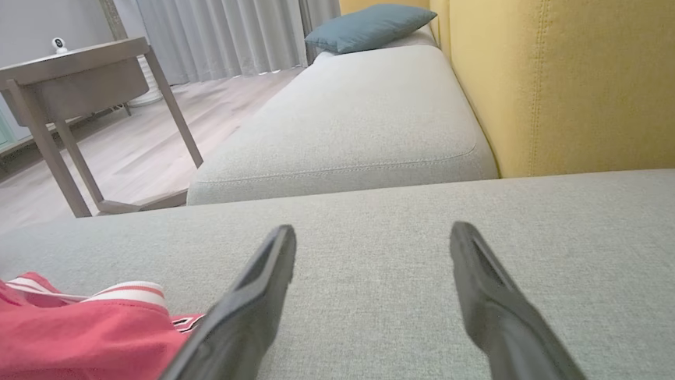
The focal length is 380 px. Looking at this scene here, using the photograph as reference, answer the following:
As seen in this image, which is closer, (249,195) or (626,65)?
(626,65)

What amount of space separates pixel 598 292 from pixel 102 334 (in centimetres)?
30.5

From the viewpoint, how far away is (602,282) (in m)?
0.26

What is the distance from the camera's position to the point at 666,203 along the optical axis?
0.33 metres

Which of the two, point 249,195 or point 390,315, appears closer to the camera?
point 390,315

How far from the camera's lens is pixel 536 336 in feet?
0.22

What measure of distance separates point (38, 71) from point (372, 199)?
990mm

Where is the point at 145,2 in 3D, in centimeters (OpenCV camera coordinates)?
(-181.2, -177.1, 379.6)

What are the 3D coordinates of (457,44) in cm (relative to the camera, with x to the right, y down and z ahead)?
(36.5, -44.5, 115.9)

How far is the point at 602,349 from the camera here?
0.690 ft

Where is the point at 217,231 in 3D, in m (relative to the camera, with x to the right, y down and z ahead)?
(-0.133, 0.046, 0.435)

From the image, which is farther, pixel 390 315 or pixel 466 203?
pixel 466 203

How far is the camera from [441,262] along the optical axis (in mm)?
304

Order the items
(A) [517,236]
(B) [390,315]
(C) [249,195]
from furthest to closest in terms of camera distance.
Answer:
(C) [249,195] → (A) [517,236] → (B) [390,315]

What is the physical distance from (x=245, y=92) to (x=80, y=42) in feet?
4.36

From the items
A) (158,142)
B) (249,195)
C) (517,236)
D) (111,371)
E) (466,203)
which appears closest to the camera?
(111,371)

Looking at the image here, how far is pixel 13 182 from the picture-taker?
7.009 feet

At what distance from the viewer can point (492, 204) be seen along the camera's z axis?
0.38 meters

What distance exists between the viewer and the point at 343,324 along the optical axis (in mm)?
267

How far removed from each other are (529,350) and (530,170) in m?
0.55

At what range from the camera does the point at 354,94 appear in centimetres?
92.7

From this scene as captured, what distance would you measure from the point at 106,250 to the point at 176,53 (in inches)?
159.24

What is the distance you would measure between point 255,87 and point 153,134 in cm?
103.4
